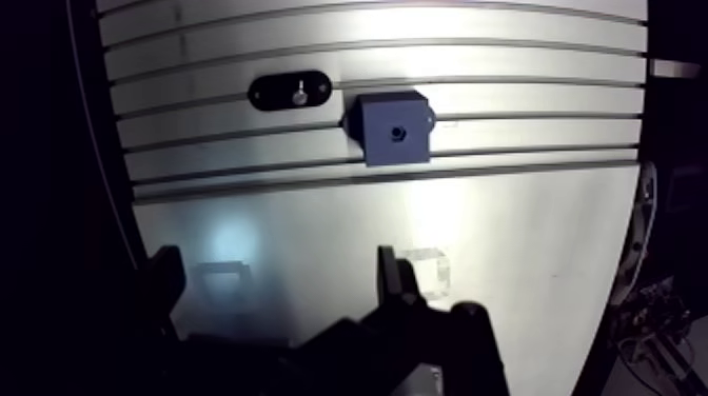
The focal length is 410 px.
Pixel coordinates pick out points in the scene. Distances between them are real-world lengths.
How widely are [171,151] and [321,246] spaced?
0.251 metres

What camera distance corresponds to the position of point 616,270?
61.7cm

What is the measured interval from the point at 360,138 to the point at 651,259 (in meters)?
2.052

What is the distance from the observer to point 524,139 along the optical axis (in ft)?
1.711

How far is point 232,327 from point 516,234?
0.475 m

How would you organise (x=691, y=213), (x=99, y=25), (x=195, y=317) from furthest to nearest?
1. (x=691, y=213)
2. (x=195, y=317)
3. (x=99, y=25)

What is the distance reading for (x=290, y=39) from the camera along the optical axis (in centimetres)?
45.9

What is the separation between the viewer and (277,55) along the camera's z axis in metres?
0.471

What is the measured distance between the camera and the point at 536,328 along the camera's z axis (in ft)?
2.162

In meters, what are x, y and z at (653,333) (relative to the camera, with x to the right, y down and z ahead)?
(1.624, 0.665, 1.630)

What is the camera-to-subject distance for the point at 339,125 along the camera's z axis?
20.20 inches

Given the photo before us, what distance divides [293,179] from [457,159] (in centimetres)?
22.4

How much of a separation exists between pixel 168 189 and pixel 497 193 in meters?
0.468

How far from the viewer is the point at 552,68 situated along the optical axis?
479 mm

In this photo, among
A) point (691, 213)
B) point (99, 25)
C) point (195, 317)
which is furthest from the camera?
point (691, 213)

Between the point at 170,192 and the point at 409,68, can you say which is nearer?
the point at 409,68

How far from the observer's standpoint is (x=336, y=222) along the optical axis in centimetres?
55.4

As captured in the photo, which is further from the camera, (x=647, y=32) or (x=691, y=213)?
(x=691, y=213)

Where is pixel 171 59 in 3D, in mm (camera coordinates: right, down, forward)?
(-230, -193, 460)

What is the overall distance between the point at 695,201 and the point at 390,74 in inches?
84.46

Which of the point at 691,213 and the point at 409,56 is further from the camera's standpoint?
the point at 691,213

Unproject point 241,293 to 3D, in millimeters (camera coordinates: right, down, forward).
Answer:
(-166, 130, 599)

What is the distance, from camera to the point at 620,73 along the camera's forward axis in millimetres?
479
